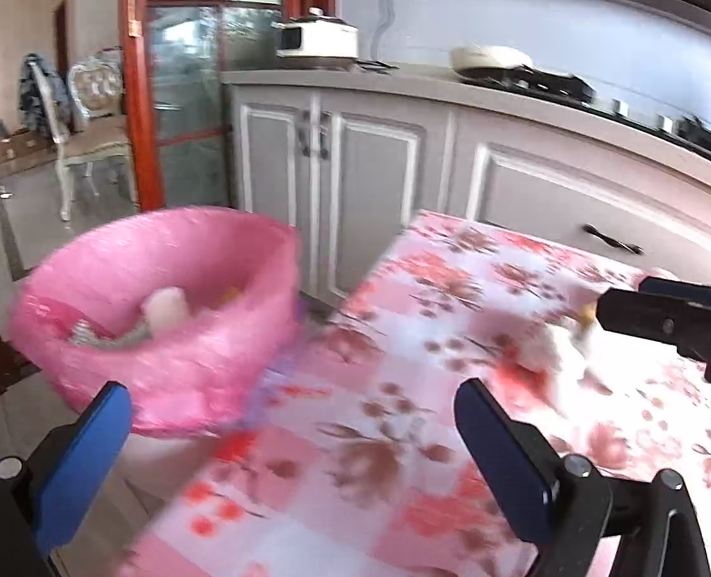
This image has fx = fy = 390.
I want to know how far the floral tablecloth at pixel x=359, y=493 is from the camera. roughly 0.219 metres
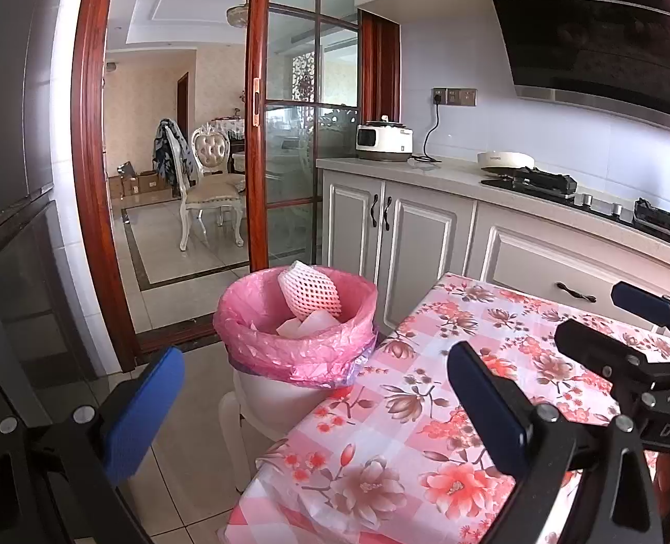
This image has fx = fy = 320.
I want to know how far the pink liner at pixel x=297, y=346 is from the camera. roughly 0.377 metres
